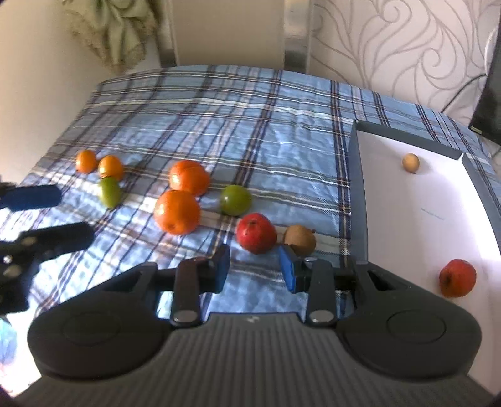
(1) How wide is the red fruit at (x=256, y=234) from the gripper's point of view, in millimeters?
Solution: 28 mm
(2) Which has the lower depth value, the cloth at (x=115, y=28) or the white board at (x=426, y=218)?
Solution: the white board
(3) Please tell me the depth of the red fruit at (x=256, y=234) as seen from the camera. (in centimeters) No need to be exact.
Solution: 17 cm
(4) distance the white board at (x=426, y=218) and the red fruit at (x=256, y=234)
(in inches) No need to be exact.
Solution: 7 in
